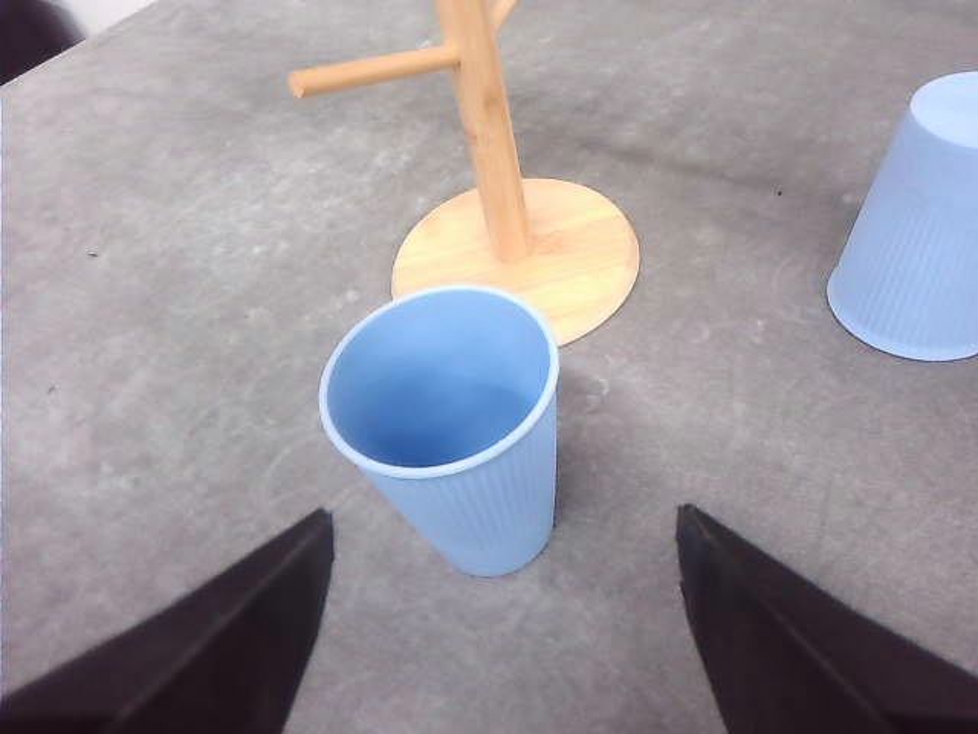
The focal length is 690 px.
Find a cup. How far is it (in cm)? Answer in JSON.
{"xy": [439, 386], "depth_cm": 28.9}
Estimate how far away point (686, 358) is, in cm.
35.7
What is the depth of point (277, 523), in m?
0.333
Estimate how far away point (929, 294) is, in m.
0.308
